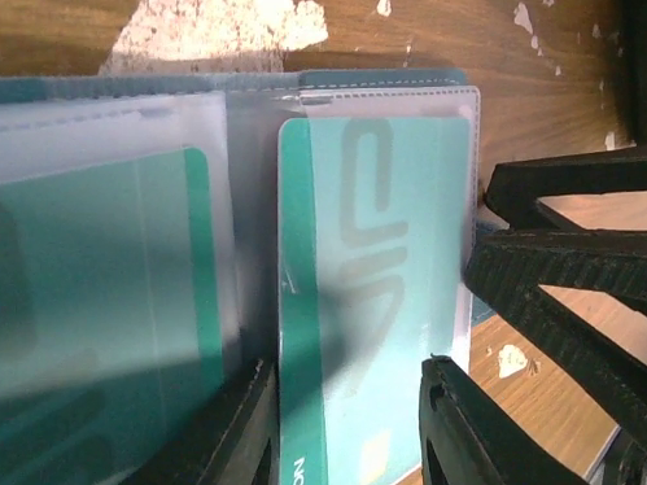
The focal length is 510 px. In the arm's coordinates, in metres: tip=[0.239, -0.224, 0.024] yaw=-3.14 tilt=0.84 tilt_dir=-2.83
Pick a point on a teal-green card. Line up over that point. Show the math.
Teal-green card: at (374, 196)
Spot straight below the gripper: (329, 380)
Offset right in the image ≈ 0.012 m
Offset up in the image ≈ 0.034 m
Image right, in the arm's axes = (cos(yaw), sin(yaw)) = (cos(-3.14), sin(-3.14)) = (-1.000, -0.002)
Image up, in the arm's axes = (-sin(yaw), cos(yaw)) = (0.002, -1.000)
Move = offset right · image right + offset up · image up = 0.012 · (-1.000, -0.002) + 0.034 · (0.002, -1.000) = (-0.012, -0.034) m
New position = tip + move = (0.239, -0.224) + (-0.012, -0.034) = (0.227, -0.258) m
Length of the move = √((-0.012)² + (-0.034)²) = 0.036 m
Already lined up (within 0.02 m)? 0.036 ≥ 0.02, so no
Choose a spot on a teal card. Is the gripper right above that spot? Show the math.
Teal card: at (77, 339)
Spot straight below the gripper: (329, 380)
Offset right in the image ≈ -0.043 m
Offset up in the image ≈ 0.024 m
Image right, in the arm's axes = (cos(yaw), sin(yaw)) = (cos(-3.14), sin(-3.14)) = (-1.000, -0.002)
Image up, in the arm's axes = (-sin(yaw), cos(yaw)) = (0.002, -1.000)
Move = offset right · image right + offset up · image up = -0.043 · (-1.000, -0.002) + 0.024 · (0.002, -1.000) = (0.043, -0.024) m
New position = tip + move = (0.239, -0.224) + (0.043, -0.024) = (0.282, -0.248) m
Length of the move = √(0.043² + (-0.024)²) = 0.049 m
Lined up (within 0.02 m)? 0.049 ≥ 0.02, so no
